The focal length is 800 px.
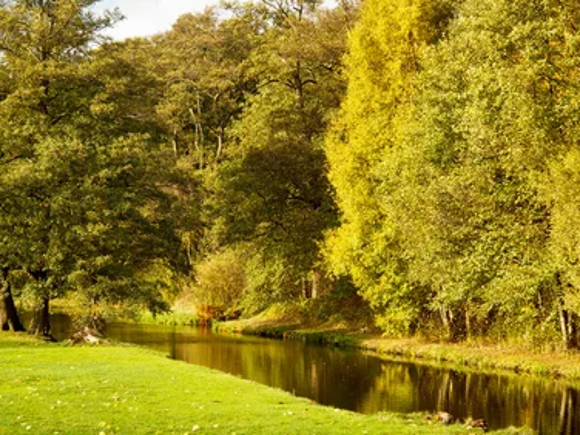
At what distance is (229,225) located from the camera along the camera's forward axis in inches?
2074

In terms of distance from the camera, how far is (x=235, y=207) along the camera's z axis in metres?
52.6

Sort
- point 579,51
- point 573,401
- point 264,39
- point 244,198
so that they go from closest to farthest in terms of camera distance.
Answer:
point 573,401, point 579,51, point 244,198, point 264,39

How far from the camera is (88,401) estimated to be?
18849 millimetres

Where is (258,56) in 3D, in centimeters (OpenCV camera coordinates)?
(-238, -1205, 6025)

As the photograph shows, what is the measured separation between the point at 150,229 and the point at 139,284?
3.49m

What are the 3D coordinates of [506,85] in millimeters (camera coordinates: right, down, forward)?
(8319, -5065, 31385)

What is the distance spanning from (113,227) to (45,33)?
10.9 metres

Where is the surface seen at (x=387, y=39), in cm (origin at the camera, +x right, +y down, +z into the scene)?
(517, -942, 4297)

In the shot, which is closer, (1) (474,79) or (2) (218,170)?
(1) (474,79)

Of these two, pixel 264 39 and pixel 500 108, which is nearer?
pixel 500 108

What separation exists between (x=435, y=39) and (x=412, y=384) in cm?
2103

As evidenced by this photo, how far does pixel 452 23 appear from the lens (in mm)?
40316

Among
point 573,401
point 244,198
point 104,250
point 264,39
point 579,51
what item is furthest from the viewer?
point 264,39

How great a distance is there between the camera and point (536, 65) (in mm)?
30752

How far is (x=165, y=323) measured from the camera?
60688 mm

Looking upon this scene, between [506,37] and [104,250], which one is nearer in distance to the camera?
[506,37]

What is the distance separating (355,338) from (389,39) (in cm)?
1628

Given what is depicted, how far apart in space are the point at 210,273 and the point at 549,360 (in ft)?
102

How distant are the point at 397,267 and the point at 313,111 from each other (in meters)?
16.8

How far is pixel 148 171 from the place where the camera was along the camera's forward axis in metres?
42.0

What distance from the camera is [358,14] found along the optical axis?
5222 cm

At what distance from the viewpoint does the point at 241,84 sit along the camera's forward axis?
80.0 metres
